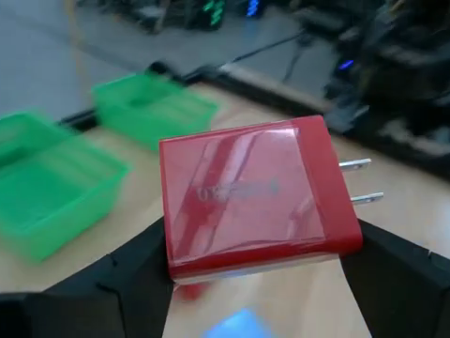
* **width (the glossy red plug-in charger block at pixel 253,196):** 0.051 metres
